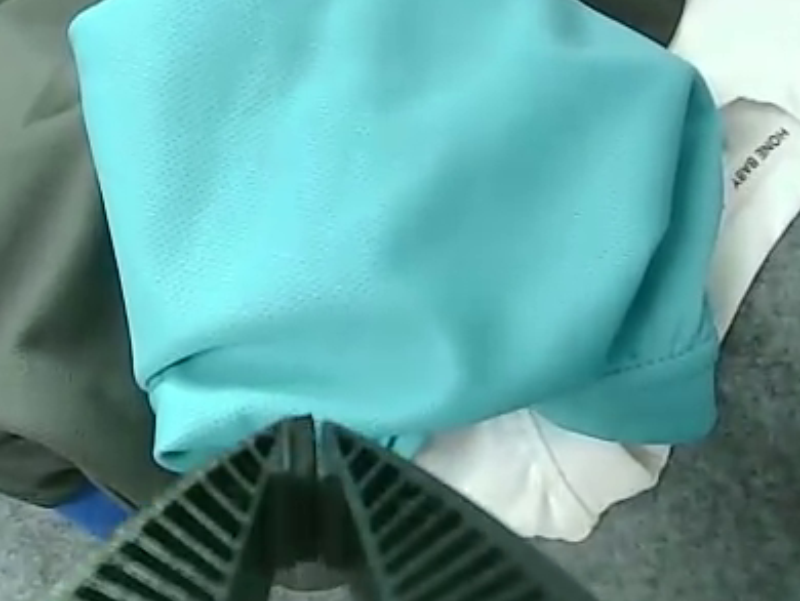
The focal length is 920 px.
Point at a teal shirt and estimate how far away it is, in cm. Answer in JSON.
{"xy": [413, 191], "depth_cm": 20.6}
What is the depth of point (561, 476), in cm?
26.2
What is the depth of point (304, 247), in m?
0.204
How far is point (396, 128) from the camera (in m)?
0.210
